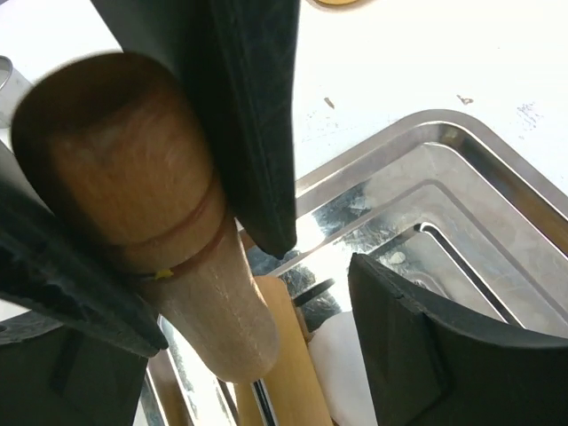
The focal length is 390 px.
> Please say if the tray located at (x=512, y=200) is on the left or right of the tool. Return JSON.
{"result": "right"}
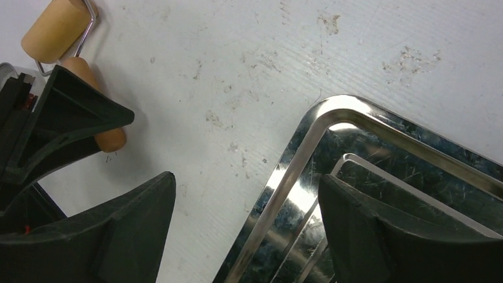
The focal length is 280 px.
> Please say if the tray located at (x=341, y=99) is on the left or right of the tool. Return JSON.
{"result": "right"}
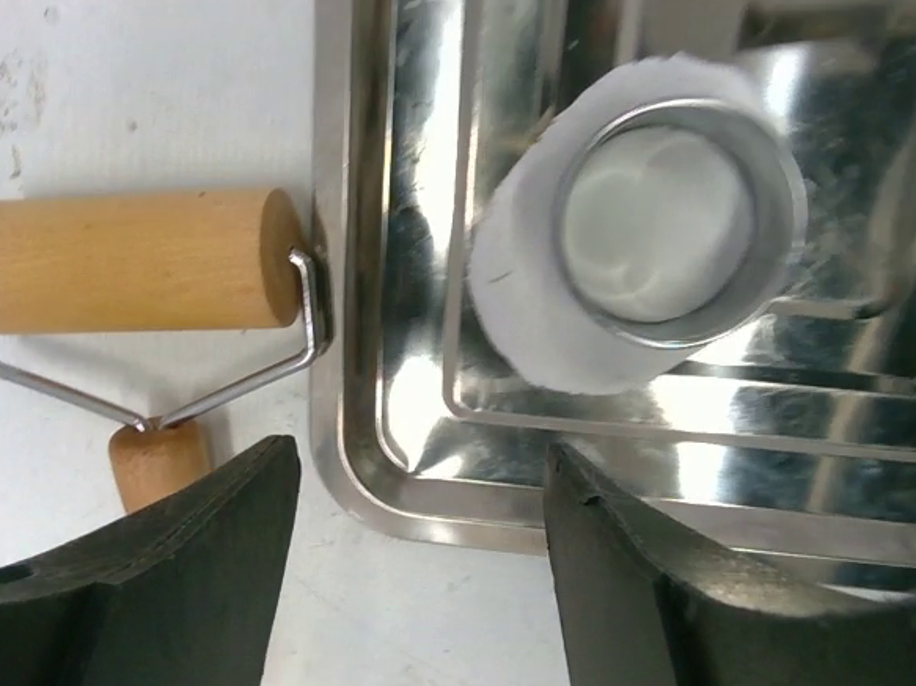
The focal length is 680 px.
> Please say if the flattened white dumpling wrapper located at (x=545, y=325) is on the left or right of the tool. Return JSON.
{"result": "right"}
